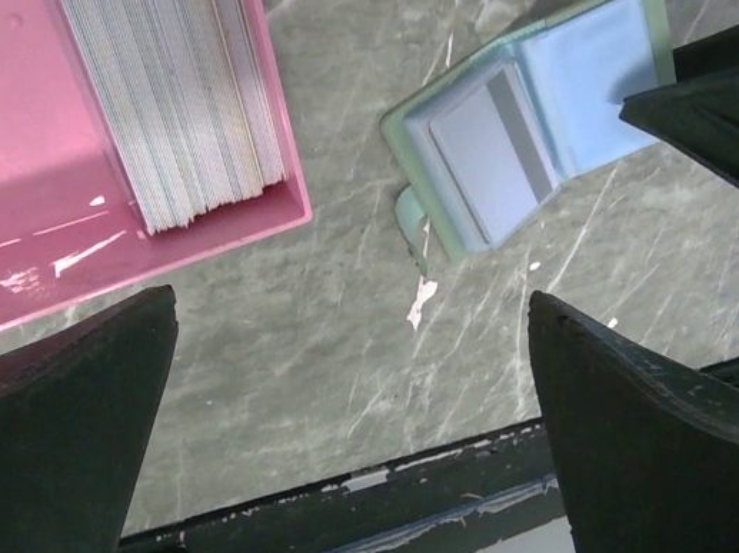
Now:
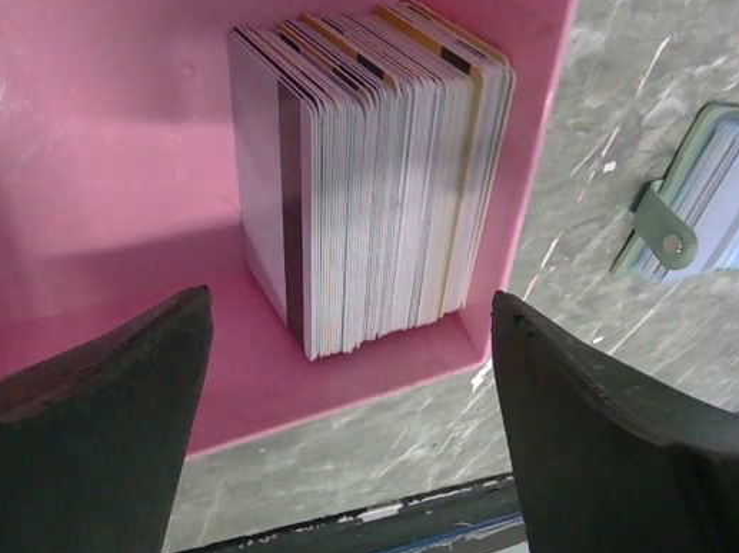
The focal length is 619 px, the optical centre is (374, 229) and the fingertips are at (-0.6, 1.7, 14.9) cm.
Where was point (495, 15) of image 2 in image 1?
out of view
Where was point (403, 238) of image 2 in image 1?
[189, 100]
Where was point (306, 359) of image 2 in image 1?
[148, 235]
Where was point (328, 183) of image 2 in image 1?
[99, 57]
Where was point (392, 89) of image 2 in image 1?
out of view
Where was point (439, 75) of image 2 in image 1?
out of view
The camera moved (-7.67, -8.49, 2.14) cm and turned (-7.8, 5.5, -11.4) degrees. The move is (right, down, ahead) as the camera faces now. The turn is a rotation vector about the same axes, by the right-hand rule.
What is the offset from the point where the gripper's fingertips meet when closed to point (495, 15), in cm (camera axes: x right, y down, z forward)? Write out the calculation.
Same point in image 1: out of view, so can't triangulate
Depth ≈ 15.4 cm
Right of the camera = (x − centre x) × depth / focal length = (495 − 374) × 15.4 / 619 = 3.0 cm
Down from the camera = (y − centre y) × depth / focal length = (15 − 229) × 15.4 / 619 = -5.3 cm
Offset = (right, down, depth) − fingertips = (3.0, -5.3, 15.4) − (-0.6, 1.7, 14.9) = (3.6, -7.0, 0.5) cm
Would the fingertips close on that exact spot? no
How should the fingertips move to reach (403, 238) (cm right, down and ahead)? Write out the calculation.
Same point in image 1: (189, 100)
Lens distortion: small
With the camera's turn undone = (189, 100) rotated by (7.8, -5.5, 11.4) degrees = (153, -40)
Disparity in y = -40 − 238 = -278 px
Pixels from centre = -40 − 229 = -269 px
Depth = (focal length × move down − pixels from centre × move ahead) / disparity = (619 × (-8.49) − (-269) × 2.14) / (-278) = (-5255.31 − (-575.66)) / (-278) = -4679.65 / (-278) = 16.8 cm
Right of the camera = (x − centre x) × depth / focal length = (403 − 374) × 16.8 / 619 = 0.8 cm
Down from the camera = (y − centre y) × depth / focal length = (238 − 229) × 16.8 / 619 = 0.2 cm
Offset = (right, down, depth) − fingertips = (0.8, 0.2, 16.8) − (-0.6, 1.7, 14.9) = (1.4, -1.5, 1.9) cm
Would the fingertips close on that exact spot? no
